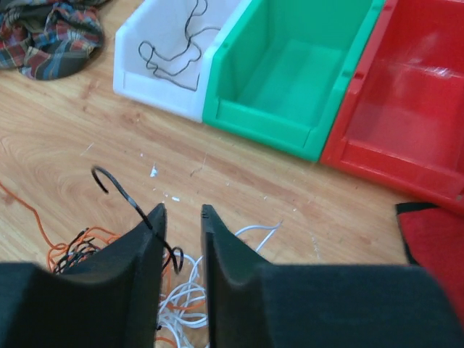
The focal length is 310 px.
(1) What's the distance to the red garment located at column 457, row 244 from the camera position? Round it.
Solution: About 10 in
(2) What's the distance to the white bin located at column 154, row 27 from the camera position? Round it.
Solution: About 15 in
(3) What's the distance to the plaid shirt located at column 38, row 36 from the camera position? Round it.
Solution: About 18 in
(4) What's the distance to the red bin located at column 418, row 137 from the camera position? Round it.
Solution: About 12 in
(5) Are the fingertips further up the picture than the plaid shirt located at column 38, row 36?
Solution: No
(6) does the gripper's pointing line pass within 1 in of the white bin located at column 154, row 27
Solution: No
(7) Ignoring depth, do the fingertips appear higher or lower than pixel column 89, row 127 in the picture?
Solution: Lower
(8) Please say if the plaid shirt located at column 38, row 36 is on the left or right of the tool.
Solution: Left
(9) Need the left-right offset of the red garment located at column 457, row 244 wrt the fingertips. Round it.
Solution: 8 in to the right
